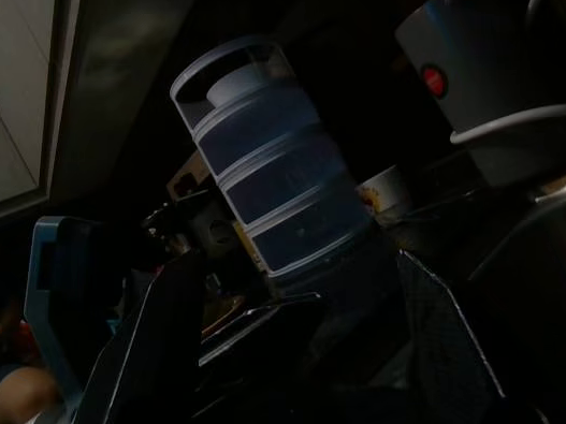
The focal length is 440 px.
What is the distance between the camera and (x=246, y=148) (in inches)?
29.85

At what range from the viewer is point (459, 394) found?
78mm

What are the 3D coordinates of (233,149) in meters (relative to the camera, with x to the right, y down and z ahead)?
(-0.087, -0.110, 0.762)

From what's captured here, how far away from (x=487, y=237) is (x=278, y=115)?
0.42 metres

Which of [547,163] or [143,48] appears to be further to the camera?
[143,48]

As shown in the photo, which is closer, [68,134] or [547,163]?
[547,163]

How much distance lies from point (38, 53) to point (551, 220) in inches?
41.66

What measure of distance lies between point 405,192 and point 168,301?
0.68 metres

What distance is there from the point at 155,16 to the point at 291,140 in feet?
1.38

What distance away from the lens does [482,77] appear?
0.48 metres

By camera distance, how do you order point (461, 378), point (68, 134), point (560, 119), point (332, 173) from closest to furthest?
point (461, 378) < point (560, 119) < point (332, 173) < point (68, 134)

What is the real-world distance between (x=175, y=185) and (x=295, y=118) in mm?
743

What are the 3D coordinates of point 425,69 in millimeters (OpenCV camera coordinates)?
(171, -172, 525)

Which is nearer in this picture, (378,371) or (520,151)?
(378,371)

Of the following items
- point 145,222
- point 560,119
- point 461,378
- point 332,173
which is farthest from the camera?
point 145,222

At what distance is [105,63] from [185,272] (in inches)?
40.33

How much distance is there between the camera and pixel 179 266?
9.1 cm

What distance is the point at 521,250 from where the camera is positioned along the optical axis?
0.45 metres

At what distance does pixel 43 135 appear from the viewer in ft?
4.19

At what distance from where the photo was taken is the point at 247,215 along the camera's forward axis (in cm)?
77.1

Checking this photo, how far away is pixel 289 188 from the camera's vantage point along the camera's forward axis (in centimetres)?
73.6

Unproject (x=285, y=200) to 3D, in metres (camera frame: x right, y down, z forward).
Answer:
(0.003, -0.021, 0.738)

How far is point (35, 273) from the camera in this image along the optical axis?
0.22 meters
